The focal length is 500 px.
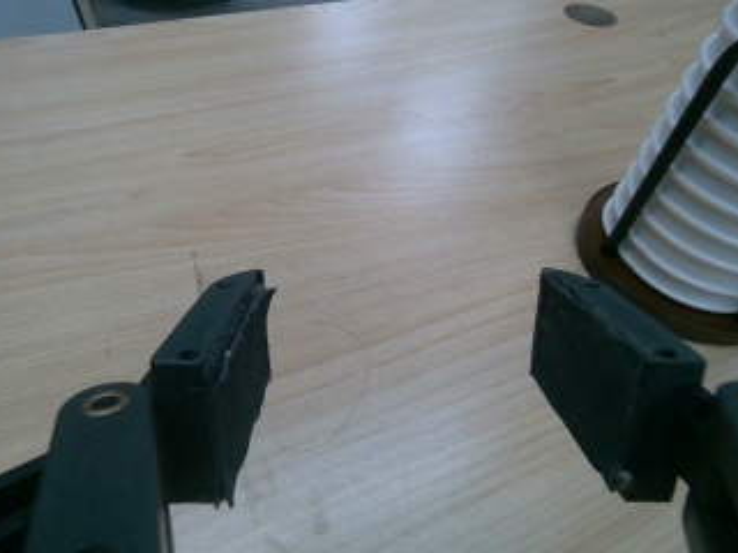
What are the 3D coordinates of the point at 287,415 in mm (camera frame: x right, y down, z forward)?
(-33, 55, 197)

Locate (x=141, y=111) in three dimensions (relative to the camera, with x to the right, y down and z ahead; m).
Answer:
(-0.146, -0.106, 0.315)

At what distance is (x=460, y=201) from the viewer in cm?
28.5

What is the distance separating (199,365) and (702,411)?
7.4 cm

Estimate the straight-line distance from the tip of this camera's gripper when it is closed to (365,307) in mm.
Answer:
120

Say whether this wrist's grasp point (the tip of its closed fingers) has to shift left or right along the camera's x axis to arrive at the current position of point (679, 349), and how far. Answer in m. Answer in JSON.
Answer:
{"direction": "right", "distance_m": 0.042}

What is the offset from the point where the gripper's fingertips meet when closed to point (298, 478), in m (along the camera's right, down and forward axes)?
(-0.031, 0.067, 0.069)

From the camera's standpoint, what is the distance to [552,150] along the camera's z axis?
32.5 cm

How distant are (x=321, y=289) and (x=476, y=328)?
0.074 metres

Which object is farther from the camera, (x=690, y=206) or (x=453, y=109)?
(x=453, y=109)

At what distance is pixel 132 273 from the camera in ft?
0.769

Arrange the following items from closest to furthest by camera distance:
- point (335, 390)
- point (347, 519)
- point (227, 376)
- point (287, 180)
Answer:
1. point (227, 376)
2. point (347, 519)
3. point (335, 390)
4. point (287, 180)

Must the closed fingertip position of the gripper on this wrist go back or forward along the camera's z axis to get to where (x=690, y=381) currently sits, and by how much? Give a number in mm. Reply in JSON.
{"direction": "back", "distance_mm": 39}

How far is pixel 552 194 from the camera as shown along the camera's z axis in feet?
0.974

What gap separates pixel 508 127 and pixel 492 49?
110 millimetres

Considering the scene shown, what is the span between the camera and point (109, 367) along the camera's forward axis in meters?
0.203

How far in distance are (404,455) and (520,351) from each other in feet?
0.238

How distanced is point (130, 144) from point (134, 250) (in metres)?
0.088

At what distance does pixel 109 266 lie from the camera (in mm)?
236

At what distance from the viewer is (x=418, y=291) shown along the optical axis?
242 mm

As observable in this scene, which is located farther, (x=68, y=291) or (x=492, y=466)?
(x=68, y=291)

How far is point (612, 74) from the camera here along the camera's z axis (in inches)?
15.61

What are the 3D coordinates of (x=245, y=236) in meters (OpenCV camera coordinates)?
(-0.064, -0.021, 0.255)

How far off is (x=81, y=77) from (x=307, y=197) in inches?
7.74

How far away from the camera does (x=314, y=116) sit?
0.327 m

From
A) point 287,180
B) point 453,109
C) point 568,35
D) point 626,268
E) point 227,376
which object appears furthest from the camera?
point 568,35
